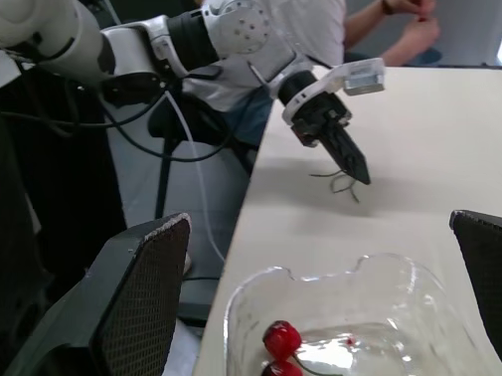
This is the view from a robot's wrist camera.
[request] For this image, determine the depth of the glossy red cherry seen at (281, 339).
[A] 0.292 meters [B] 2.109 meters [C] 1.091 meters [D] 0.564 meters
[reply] A
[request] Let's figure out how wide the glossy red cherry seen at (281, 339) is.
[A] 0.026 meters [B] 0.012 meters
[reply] A
